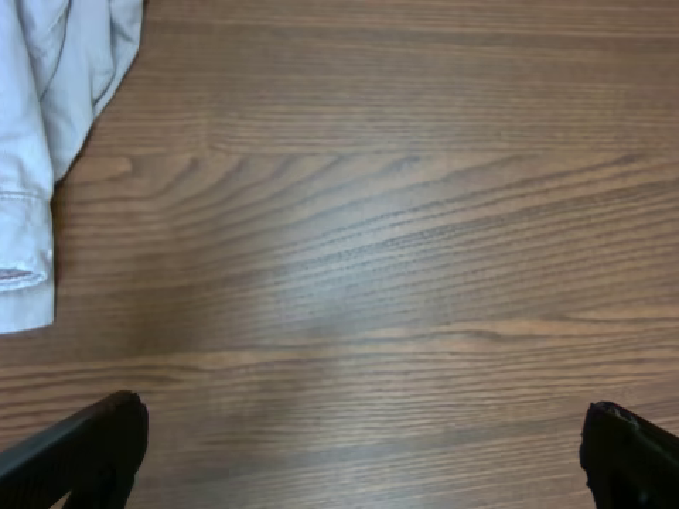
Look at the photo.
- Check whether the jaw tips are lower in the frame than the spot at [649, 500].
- No.
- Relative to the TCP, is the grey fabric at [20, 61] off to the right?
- no
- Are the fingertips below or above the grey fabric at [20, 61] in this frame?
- Below.
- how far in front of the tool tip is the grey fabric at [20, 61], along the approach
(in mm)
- Roughly 176 mm.
